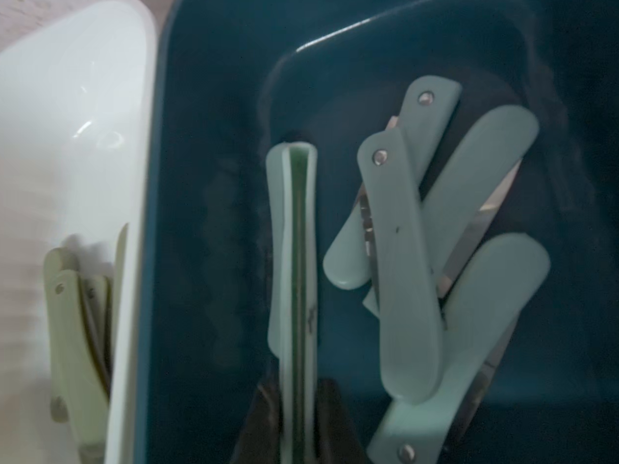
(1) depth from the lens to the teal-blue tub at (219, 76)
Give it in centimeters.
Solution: 15.7 cm
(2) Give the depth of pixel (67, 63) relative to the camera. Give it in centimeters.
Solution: 19.3 cm
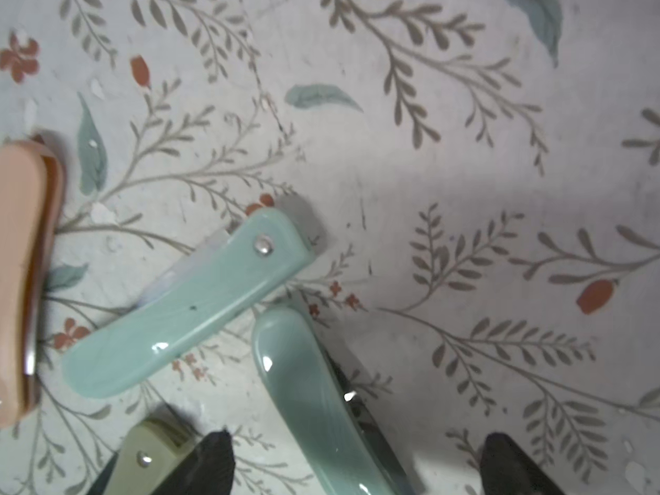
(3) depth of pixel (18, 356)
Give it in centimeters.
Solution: 13.7 cm
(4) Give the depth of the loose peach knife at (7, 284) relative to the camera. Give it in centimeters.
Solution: 13.3 cm
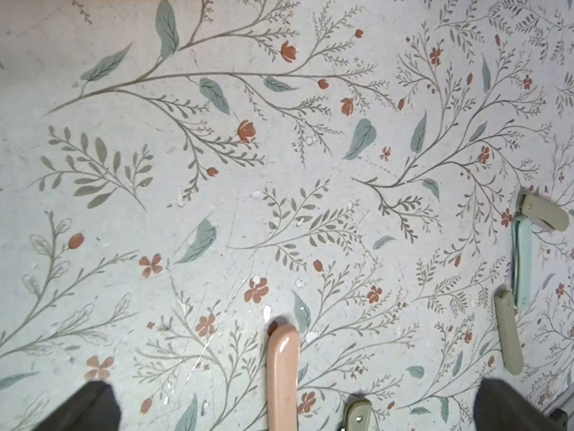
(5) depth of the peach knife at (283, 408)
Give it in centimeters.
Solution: 27.3 cm
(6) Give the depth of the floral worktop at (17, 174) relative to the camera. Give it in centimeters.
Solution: 17.9 cm
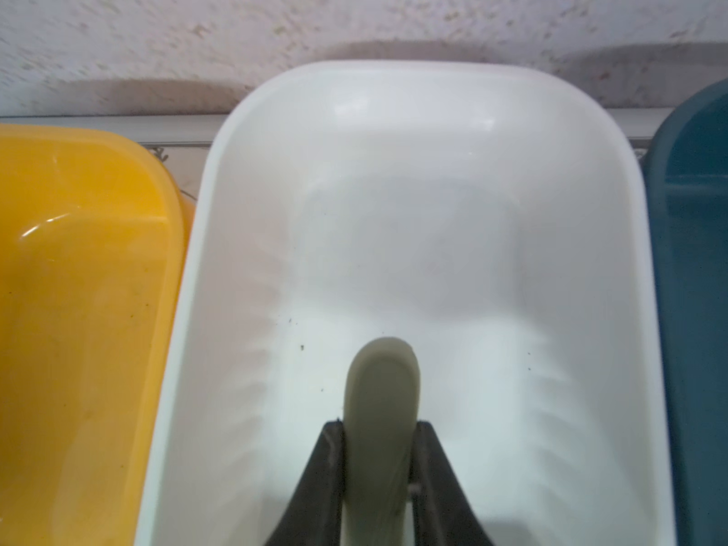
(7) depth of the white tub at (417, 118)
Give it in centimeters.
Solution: 14.7 cm
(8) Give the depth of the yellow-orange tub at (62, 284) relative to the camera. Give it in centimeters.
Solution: 19.0 cm
